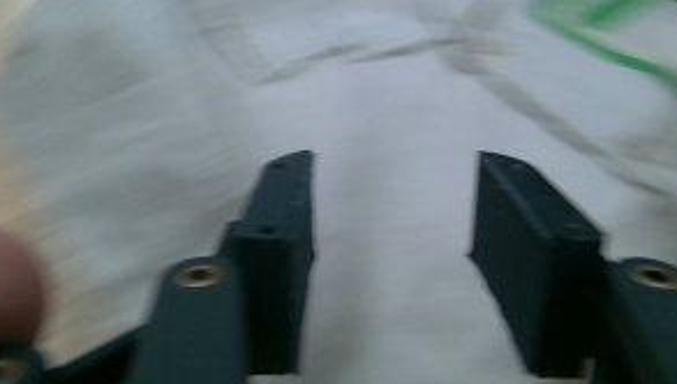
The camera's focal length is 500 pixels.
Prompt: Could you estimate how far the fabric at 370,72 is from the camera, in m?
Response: 0.216m

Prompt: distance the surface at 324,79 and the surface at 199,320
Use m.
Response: 0.162m

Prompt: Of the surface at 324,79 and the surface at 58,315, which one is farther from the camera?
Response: The surface at 324,79

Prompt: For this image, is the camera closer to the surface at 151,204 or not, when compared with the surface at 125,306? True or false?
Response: False

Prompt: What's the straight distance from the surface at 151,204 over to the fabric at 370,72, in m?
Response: 0.106m

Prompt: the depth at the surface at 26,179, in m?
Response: 0.172m

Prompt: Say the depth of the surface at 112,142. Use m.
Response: 0.180m

